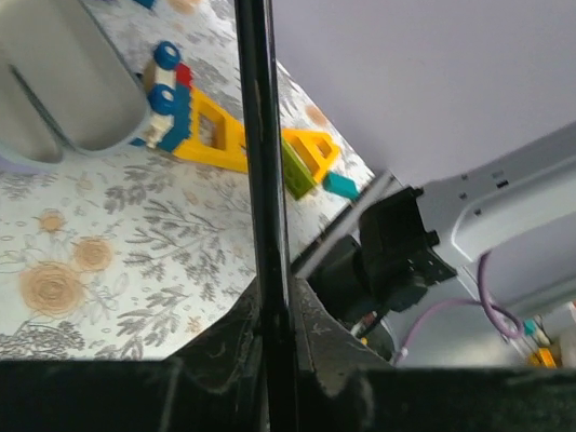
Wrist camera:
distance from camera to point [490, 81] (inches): 24
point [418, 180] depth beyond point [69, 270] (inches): 15
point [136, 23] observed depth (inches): 21
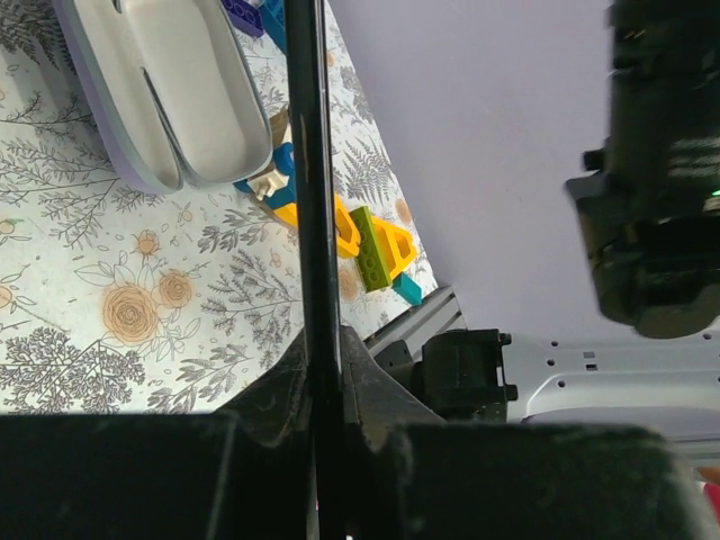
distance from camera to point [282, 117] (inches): 18
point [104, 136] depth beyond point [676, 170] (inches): 5
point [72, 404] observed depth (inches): 11
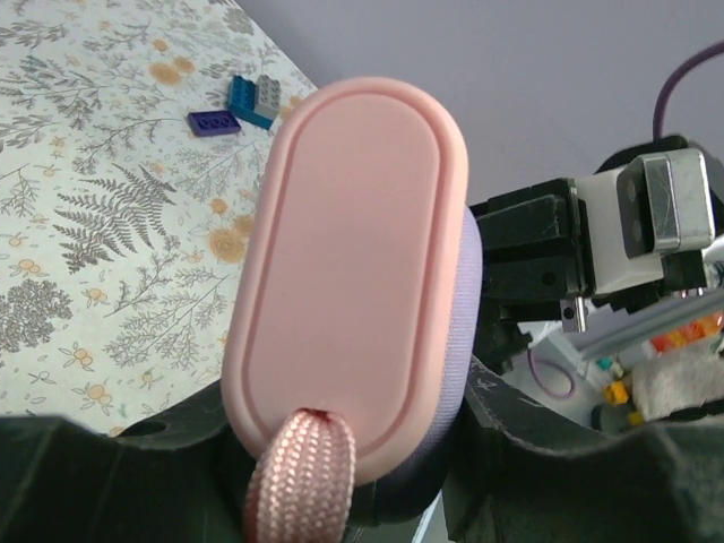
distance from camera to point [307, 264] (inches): 3
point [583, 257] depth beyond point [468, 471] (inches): 6
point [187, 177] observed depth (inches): 23
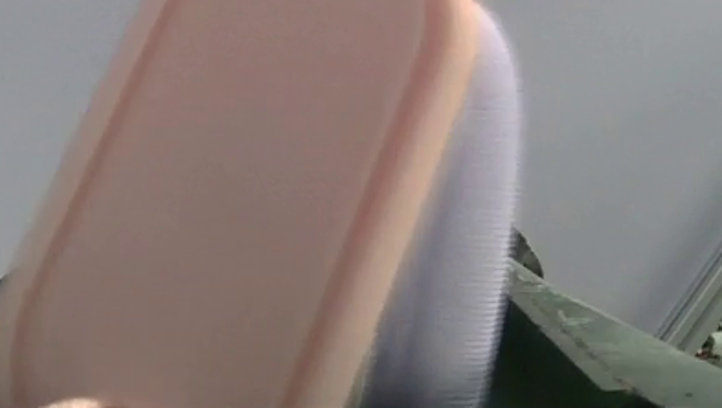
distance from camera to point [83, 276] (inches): 3
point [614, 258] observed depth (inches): 33
